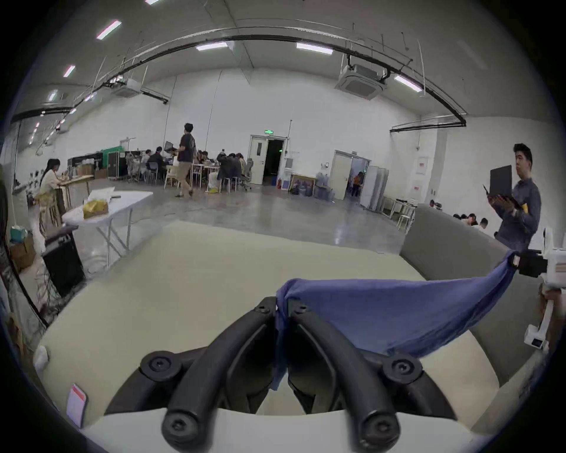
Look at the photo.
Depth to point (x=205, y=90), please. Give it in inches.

206.3 in

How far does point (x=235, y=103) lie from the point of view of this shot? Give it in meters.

5.632 m

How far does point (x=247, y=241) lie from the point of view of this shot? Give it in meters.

1.102 m

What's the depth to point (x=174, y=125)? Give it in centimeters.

573.6 cm

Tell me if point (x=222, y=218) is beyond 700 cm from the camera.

No

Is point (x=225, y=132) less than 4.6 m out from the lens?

No

